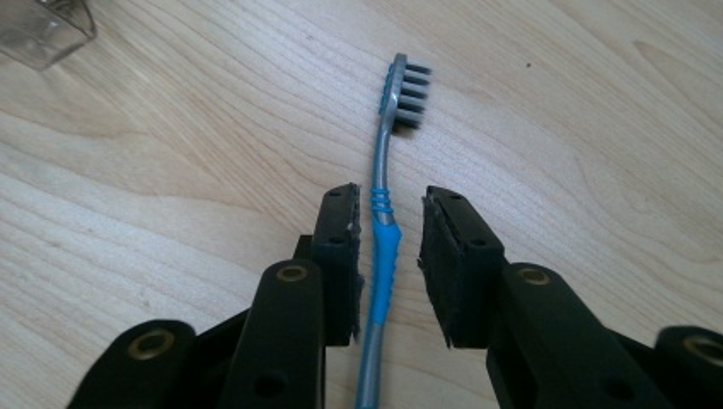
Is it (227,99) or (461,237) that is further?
(227,99)

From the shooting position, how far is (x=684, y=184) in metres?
0.164

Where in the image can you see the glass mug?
(40, 29)

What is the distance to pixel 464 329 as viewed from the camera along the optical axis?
0.255ft

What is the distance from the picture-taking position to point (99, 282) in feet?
0.468

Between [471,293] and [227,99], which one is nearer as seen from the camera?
[471,293]

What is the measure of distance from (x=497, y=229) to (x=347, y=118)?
3.09 inches

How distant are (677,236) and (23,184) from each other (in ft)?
0.896

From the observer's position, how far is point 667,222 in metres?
0.162

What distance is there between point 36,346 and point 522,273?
17.3cm

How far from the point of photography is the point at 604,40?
6.57 inches

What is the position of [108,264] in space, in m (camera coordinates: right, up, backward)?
(-0.098, -0.024, -0.143)

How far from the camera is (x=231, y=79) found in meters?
0.153

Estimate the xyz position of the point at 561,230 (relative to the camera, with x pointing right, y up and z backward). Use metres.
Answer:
(0.086, -0.012, -0.158)

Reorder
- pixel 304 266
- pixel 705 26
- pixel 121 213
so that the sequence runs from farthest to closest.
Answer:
pixel 705 26 → pixel 121 213 → pixel 304 266

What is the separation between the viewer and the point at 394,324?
150mm

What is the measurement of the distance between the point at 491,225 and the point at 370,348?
0.232 ft

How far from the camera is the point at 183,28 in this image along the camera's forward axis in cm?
15.3
